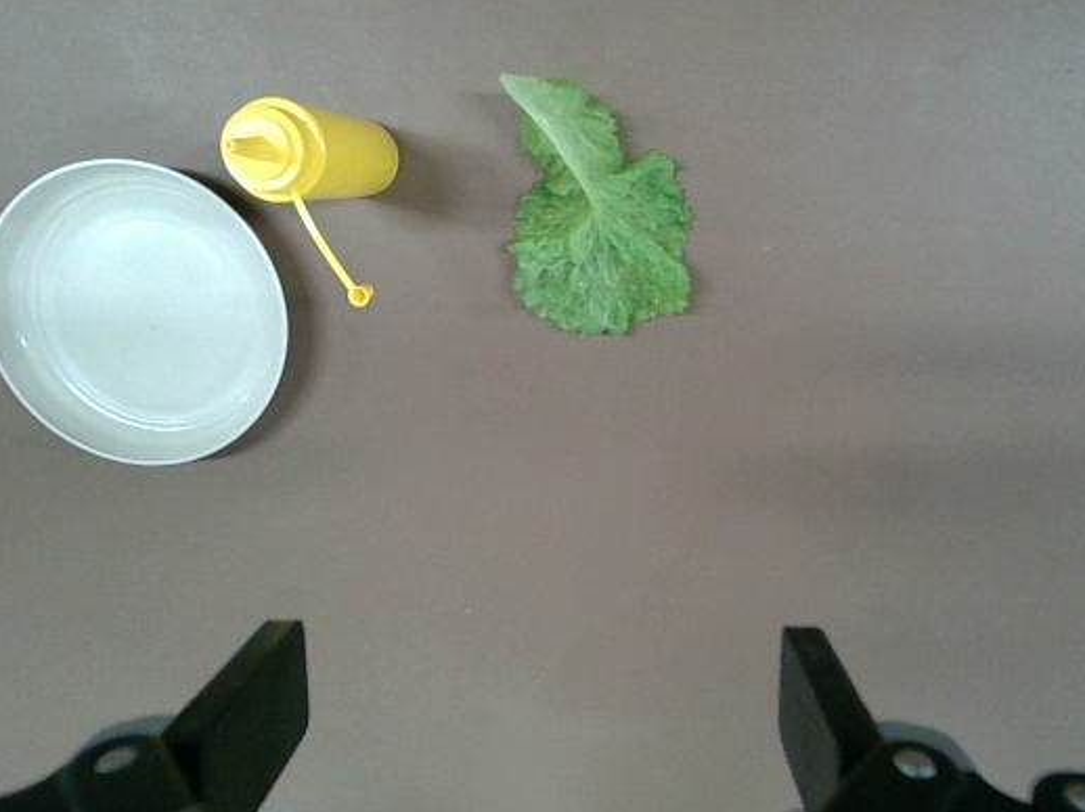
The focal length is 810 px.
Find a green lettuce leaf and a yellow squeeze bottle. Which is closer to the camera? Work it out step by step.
Green lettuce leaf: at (606, 220), depth ≈ 49.1 cm
Yellow squeeze bottle: at (298, 153), depth ≈ 36.5 cm
Compare the depths: 36.5 < 49.1
Closer to the camera: yellow squeeze bottle
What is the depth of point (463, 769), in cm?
60.1
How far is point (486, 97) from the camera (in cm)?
49.9
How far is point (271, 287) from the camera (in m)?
0.51
